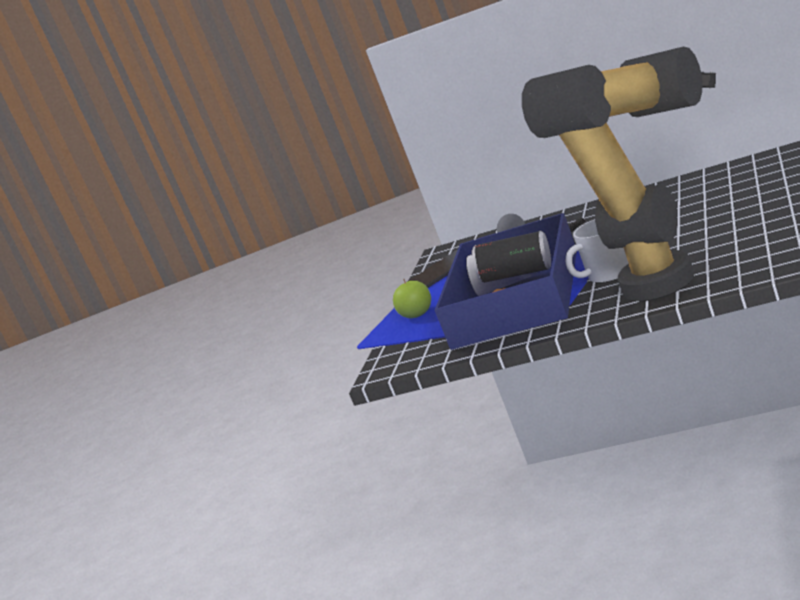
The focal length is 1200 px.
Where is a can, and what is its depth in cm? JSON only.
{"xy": [511, 257], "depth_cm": 201.0}
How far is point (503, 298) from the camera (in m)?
1.91
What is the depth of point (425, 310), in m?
2.15
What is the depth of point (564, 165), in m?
2.57
